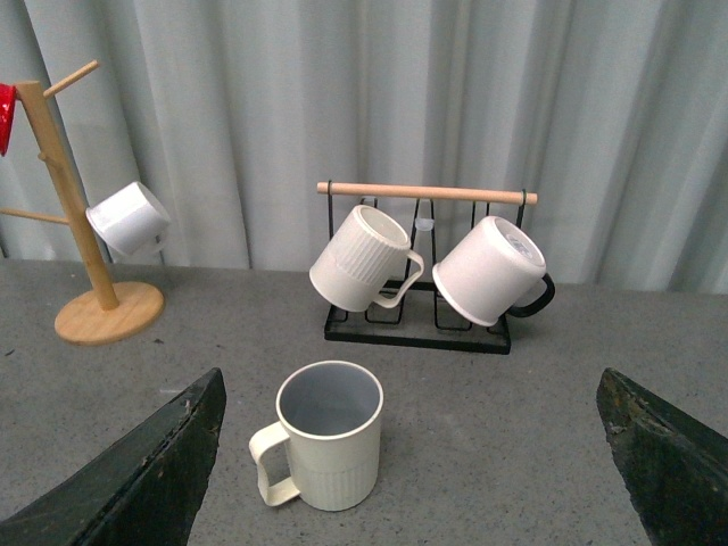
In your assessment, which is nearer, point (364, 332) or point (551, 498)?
point (551, 498)

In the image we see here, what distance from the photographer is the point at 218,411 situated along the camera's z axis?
0.313ft

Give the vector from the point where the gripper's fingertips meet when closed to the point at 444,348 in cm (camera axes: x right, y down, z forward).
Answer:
(8.8, 6.2, 44.5)

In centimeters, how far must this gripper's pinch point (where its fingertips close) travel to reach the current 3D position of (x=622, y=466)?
4.7

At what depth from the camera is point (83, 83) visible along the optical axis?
56.2 centimetres

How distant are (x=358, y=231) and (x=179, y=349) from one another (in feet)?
0.872

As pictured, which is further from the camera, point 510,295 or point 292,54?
point 292,54

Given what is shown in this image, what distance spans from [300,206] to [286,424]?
0.389m

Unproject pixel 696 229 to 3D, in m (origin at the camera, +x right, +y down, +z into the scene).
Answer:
(0.472, -0.070, 0.639)

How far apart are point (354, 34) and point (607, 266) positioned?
1.665 feet

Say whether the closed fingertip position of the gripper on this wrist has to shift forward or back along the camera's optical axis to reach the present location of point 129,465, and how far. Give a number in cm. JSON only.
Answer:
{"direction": "back", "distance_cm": 3.2}

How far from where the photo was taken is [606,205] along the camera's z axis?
2.036ft

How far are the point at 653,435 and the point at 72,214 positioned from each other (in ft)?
1.938

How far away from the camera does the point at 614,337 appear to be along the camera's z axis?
56.8 centimetres

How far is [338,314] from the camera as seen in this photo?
60.0 centimetres

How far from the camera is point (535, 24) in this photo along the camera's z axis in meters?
0.514

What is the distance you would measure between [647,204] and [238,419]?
2.024 feet

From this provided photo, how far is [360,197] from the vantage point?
55.4 centimetres

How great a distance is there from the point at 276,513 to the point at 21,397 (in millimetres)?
320

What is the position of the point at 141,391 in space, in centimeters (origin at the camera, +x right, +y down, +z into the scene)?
(-24.0, 12.2, 48.3)

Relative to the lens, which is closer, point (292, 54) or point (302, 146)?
point (292, 54)

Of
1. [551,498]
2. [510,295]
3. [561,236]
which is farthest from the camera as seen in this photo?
[561,236]

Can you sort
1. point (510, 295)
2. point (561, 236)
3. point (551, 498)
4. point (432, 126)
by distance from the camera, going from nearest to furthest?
point (551, 498)
point (510, 295)
point (432, 126)
point (561, 236)

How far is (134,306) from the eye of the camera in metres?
0.605

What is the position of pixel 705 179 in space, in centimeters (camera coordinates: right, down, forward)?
(44.2, -12.9, 58.2)

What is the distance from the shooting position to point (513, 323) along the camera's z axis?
0.594 metres

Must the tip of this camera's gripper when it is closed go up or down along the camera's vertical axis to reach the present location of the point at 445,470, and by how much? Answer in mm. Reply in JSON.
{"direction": "down", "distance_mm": 149}
